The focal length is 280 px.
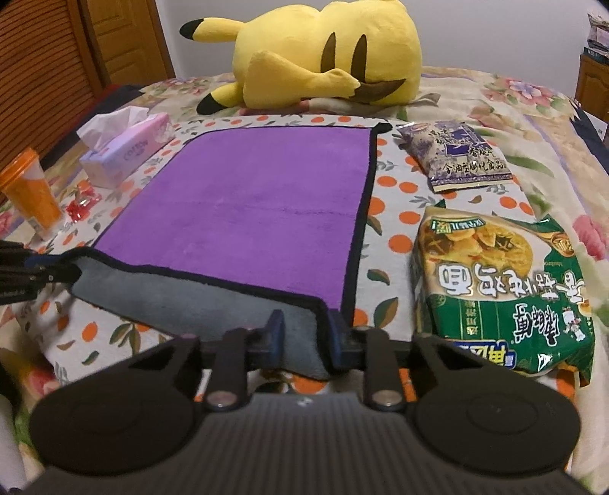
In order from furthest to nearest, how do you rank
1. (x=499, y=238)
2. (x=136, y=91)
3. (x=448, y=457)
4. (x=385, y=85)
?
1. (x=136, y=91)
2. (x=385, y=85)
3. (x=499, y=238)
4. (x=448, y=457)

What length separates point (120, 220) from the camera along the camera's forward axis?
0.29m

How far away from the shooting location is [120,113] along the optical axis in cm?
35.1

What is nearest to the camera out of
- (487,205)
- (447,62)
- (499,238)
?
(499,238)

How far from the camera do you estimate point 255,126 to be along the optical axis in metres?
0.41

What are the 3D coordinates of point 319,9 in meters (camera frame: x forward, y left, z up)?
(1.078, -0.072, 1.260)

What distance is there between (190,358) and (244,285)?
0.12 m

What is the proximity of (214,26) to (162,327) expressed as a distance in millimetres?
603

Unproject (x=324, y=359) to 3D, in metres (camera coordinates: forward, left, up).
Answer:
(0.153, -0.010, -0.063)

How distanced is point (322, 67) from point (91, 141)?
417 mm

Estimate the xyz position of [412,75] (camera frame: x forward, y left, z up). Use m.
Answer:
(0.414, -0.192, 0.315)

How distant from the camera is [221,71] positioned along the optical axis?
4.979 feet

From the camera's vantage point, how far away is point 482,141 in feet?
0.93

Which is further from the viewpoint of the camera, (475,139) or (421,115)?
(421,115)

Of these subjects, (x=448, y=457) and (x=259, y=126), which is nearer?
(x=448, y=457)

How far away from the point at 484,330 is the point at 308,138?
0.32 meters

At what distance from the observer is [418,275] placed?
0.589ft

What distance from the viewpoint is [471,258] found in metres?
0.16

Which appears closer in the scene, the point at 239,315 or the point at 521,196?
the point at 239,315

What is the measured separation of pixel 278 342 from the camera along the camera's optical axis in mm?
98

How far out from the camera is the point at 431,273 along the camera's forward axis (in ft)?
0.52

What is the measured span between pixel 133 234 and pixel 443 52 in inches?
62.45

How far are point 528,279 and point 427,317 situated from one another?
0.08 meters
